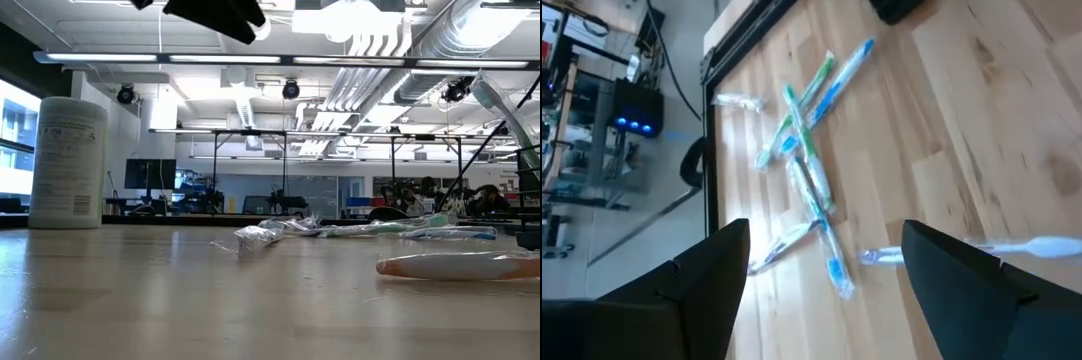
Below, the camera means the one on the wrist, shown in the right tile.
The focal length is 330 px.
Q1. Tell me the sideways distance I'd have to cover to line up with the loose toothbrushes at (805, 140). In millimetres, please.
A1. left by 7

Q2. What depth does the camera see the loose toothbrushes at (805, 140) at in millimetres?
A2. 421

